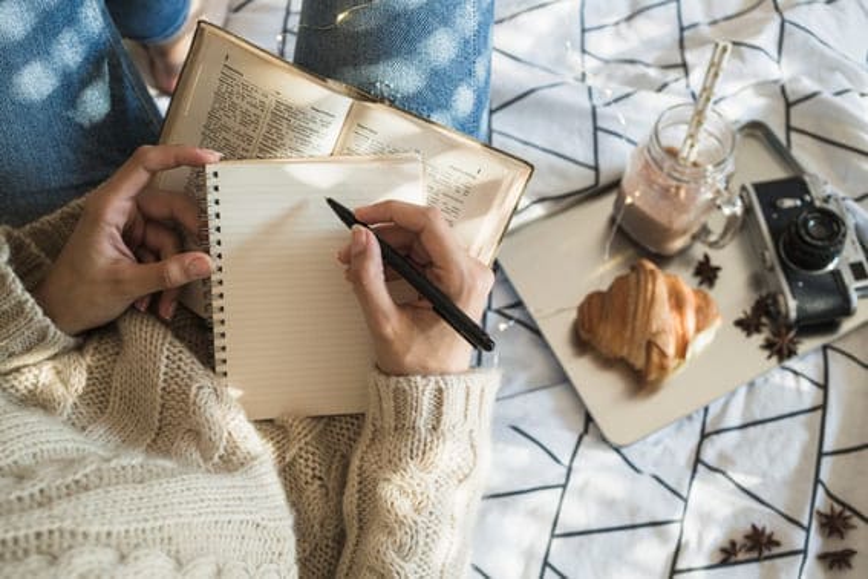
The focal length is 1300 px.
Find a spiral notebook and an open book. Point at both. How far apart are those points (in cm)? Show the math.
Spiral notebook: at (293, 278), depth: about 93.2 cm
Open book: at (331, 124), depth: about 96.3 cm
Difference in the image plane: about 11.6 cm
Depth difference = 96.3 - 93.2 = 3.1 cm
Distance = sqrt(difference in the image plane^2 + depth difference^2) = sqrt(11.6^2 + 3.1^2) = 12.0 cm
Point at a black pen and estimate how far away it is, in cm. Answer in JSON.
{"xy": [423, 287], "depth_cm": 89.2}
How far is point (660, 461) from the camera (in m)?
1.10
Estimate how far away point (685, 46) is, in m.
1.27
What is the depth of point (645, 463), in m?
1.10
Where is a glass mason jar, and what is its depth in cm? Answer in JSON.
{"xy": [680, 186], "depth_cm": 107.1}
